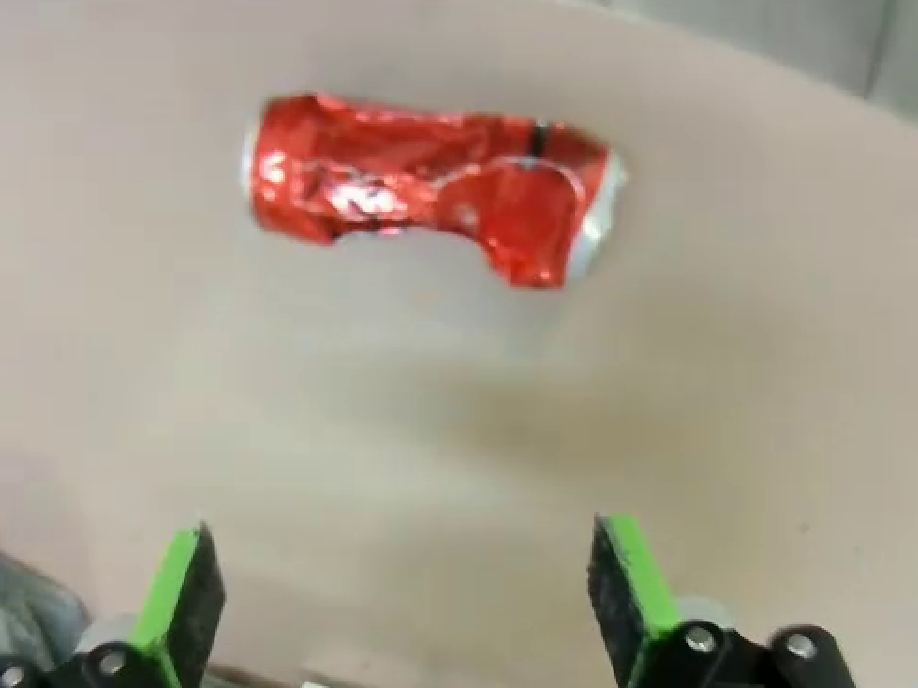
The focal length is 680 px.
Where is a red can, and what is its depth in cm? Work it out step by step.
Location: (336, 167)
Endpoints: (248, 142), (611, 219)
Span in the image = √((611 - 248)² + (219 - 142)²) = 371 px
Real span ≈ 12.4 cm
Distance = focal length × real span / span in the image = 680 × 12.4 / 371 = 22.7 cm
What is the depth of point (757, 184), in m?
0.23
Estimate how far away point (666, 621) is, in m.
0.10
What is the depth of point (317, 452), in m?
0.29
